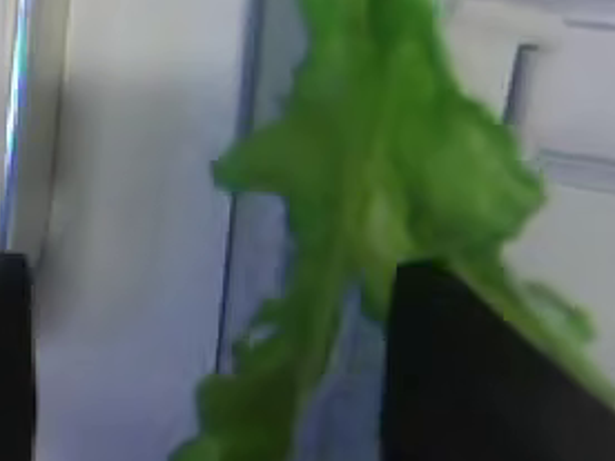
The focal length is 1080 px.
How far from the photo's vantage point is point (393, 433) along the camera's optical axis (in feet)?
0.40

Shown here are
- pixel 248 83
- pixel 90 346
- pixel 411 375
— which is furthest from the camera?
pixel 90 346

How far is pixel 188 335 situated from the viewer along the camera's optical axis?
23.1 centimetres

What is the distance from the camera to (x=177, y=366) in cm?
23.3

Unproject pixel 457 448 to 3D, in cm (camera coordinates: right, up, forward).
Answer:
(1.3, -1.8, 9.8)

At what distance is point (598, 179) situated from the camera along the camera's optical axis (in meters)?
0.19

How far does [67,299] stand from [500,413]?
167 millimetres

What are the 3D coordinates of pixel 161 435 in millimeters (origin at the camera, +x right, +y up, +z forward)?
(-31, -43, 238)

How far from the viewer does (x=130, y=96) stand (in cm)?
22.7

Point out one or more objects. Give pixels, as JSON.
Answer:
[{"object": "lettuce", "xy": [386, 128]}]

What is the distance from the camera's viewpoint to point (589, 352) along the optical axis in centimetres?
19.8

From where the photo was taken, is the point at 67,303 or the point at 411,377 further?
the point at 67,303

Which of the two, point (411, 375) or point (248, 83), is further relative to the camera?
point (248, 83)

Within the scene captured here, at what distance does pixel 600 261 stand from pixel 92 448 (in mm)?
118

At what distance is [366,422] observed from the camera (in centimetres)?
21.7

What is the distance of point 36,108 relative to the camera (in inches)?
9.16

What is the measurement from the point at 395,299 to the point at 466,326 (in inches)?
0.58

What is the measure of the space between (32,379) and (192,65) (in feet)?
0.36
